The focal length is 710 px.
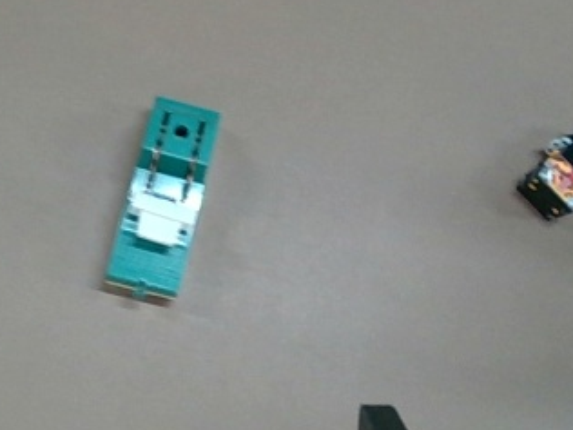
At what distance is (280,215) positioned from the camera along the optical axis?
457 mm

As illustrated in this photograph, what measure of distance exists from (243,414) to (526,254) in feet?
0.72

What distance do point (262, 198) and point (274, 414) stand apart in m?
0.13

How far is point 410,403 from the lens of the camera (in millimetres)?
448

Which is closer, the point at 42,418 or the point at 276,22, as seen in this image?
the point at 42,418

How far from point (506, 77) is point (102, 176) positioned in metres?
0.30

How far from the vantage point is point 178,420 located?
0.41 metres

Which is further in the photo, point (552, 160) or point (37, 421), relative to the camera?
point (552, 160)

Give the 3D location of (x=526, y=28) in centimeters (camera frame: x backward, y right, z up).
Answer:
(-54.0, 17.8, 14.0)

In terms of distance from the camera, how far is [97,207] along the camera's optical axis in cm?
43.0

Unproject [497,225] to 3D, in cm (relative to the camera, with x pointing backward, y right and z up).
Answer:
(-49.2, 14.1, -0.7)

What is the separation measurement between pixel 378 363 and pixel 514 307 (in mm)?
102

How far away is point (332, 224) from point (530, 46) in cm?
21.2

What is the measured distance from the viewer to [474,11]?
532mm

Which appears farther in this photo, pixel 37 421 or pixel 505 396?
pixel 505 396

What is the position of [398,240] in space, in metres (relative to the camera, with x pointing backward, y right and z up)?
(-0.473, 0.072, -0.016)

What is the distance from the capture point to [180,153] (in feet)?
1.32

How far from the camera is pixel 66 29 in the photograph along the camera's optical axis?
45.3 cm

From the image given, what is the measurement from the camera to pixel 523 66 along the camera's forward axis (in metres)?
0.53

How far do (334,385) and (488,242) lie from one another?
0.14 meters

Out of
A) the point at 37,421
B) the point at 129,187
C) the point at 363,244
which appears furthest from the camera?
the point at 363,244

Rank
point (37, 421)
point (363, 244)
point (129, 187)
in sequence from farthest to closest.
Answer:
point (363, 244), point (129, 187), point (37, 421)

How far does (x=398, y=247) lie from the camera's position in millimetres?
471
